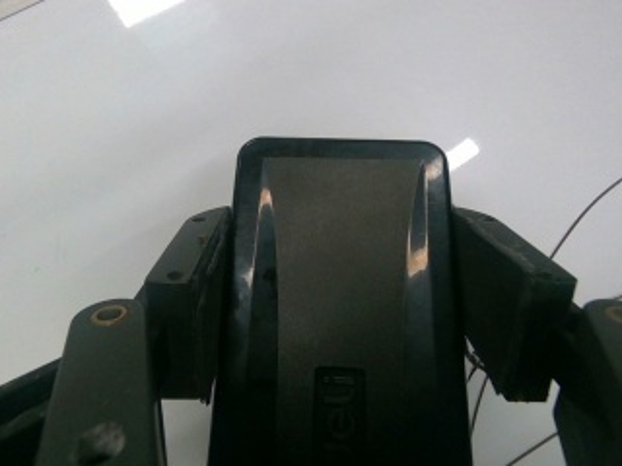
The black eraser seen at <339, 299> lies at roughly 8 centimetres from the camera.
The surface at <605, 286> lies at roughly 13 centimetres from the camera.
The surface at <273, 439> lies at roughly 7 centimetres from the camera.
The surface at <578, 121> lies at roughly 15 centimetres from the camera.
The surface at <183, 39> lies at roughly 15 centimetres from the camera.
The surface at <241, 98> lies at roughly 15 centimetres from the camera.
